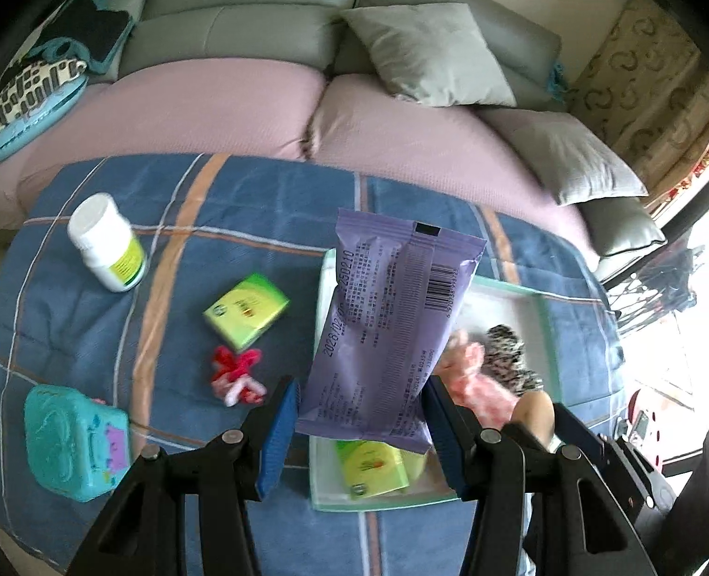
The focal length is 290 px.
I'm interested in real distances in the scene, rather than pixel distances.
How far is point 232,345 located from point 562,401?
0.398m

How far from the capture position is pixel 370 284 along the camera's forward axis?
0.112 meters

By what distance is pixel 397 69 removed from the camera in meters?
0.558

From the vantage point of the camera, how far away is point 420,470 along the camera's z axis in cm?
20.7

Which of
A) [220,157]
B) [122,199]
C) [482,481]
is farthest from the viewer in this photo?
[220,157]

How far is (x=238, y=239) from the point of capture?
0.941ft

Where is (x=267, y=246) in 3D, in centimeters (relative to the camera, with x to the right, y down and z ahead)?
(-9.3, -4.5, 29.3)

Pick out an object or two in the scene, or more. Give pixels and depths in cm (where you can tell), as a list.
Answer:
- white pill bottle [108, 242]
- blue plaid blanket [247, 212]: 30.7 cm
- teal toy case [72, 448]
- green tissue pack [370, 464]: 19.1 cm
- purple wipes pack [387, 324]: 11.0 cm
- white tray [530, 324]: 33.1 cm

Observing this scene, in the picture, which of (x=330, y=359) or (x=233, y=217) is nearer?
(x=330, y=359)

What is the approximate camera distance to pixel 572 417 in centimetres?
13.0

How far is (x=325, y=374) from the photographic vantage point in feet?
0.362

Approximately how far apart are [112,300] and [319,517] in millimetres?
290

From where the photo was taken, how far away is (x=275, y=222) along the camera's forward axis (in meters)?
0.310

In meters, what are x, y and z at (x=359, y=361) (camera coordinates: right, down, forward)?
(0.002, 0.029, 0.109)

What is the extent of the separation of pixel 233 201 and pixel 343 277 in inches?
10.21

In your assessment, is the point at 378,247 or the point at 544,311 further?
the point at 544,311

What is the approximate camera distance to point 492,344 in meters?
0.268

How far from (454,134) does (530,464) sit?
64.6 centimetres
